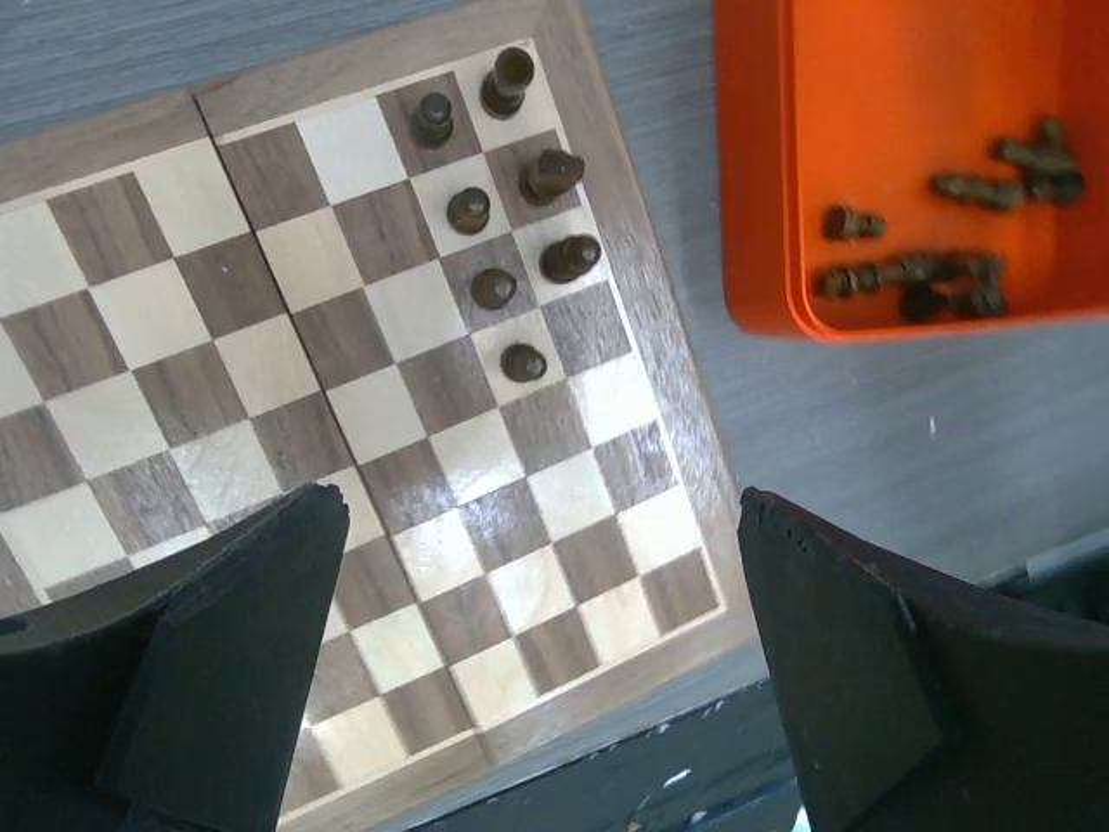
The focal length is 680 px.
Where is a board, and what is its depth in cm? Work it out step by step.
Pixel: (252, 325)
Opposite edges: (220, 82), (442, 792)
Size in the image = sqrt((442 - 220)**2 + (792 - 82)**2) = 744 px
Physical size ~ 28.7 cm
Depth = focal length * physical size / size in the image = 680 * 28.7 / 744 = 26.2 cm
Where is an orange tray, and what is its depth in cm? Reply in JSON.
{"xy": [853, 99], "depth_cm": 30.9}
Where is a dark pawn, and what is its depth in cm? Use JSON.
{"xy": [567, 259], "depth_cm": 23.4}
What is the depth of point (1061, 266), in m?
0.340
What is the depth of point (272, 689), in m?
0.110
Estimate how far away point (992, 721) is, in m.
0.066
